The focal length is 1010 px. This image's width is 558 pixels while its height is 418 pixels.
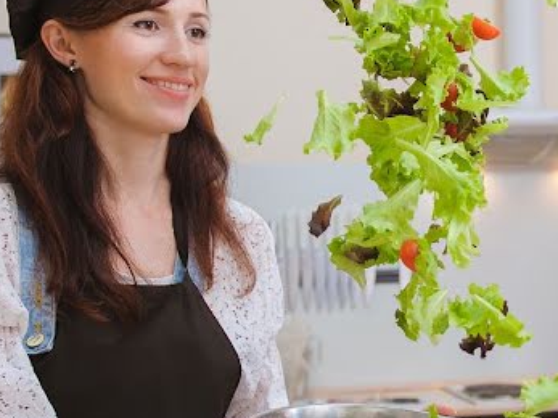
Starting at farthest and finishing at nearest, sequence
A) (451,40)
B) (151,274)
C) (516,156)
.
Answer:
(516,156)
(151,274)
(451,40)

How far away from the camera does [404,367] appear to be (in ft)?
10.6

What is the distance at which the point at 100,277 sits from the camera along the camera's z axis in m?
1.21

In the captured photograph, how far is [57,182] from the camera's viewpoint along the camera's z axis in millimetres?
1255

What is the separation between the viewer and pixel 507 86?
85 cm

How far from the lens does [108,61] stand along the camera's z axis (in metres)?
1.26

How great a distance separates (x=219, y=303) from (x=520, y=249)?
2183 mm

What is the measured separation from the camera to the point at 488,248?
10.9 ft

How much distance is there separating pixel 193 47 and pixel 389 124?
1.63ft

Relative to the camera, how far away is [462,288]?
131 inches

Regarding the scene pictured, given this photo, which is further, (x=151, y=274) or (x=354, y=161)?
(x=354, y=161)

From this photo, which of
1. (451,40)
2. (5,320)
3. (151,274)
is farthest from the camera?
(151,274)

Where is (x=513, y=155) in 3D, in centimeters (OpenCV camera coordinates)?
(74, -17, 315)

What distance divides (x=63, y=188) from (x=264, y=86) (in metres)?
2.05

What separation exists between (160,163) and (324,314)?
1.94 metres

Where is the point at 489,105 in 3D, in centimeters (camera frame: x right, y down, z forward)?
(18, -9, 85)

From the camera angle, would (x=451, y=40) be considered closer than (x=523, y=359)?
Yes

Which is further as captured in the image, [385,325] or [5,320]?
[385,325]

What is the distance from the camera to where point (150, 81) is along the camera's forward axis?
125cm

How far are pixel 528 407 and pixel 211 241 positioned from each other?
597 mm

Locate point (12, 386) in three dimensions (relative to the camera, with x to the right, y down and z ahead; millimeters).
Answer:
(-270, 182, 1055)

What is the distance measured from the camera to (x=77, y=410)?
1218 millimetres

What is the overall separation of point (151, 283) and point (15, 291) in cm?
19
